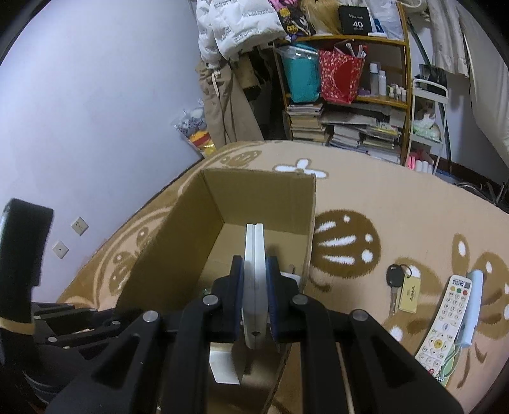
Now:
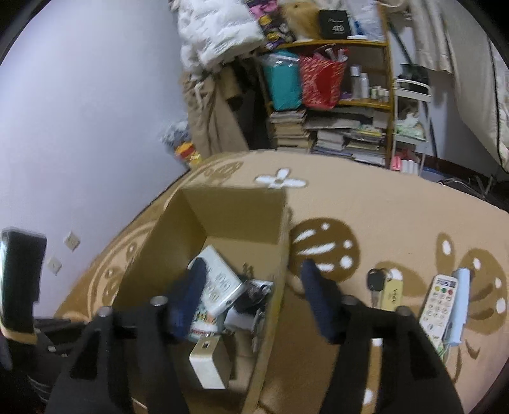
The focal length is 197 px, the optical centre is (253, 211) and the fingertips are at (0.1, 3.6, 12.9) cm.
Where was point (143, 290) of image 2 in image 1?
[155, 277]
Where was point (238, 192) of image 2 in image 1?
[265, 176]
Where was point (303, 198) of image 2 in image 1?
[323, 190]
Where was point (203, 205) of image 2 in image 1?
[224, 190]
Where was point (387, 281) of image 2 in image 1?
[406, 277]
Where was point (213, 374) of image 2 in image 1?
[229, 369]
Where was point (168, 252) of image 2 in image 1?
[183, 238]
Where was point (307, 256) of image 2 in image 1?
[328, 247]
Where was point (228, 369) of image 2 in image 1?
[243, 363]
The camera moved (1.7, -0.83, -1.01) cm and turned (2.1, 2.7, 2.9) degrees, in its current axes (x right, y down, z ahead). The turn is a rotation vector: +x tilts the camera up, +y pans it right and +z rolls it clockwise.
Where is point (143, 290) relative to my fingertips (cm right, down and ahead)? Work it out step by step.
Match in image 1: (155, 277)
Lens distortion: too large to triangulate
Depth ≈ 18.1 cm
Right of the camera ≈ -12.1 cm
Down from the camera ≈ 8.7 cm
From the fingertips = (right, down, depth) - fingertips = (-12.1, 8.7, 18.1) - (0.1, 3.6, 12.9) = (-12.2, 5.1, 5.2) cm
Is that point where the fingertips would close? no
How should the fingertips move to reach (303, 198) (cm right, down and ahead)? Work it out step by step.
Match in image 1: (323, 190)
Lens distortion: small
Corrected for the turn = (323, 190) rotated by (-2.1, -2.7, -2.9) degrees = (312, 194)
Parallax in x = 312 - 303 = 9 px, too small to triangulate
Depth ≈ 34.6 cm
Right of the camera = (x - centre x) * depth / focal length = (303 - 253) * 34.6 / 197 = 8.8 cm
Down from the camera = (y - centre y) * depth / focal length = (198 - 211) * 34.6 / 197 = -2.3 cm
From the fingertips = (right, down, depth) - fingertips = (8.8, -2.3, 34.6) - (0.1, 3.6, 12.9) = (8.7, -5.9, 21.7) cm
Is that point where the fingertips would close? no
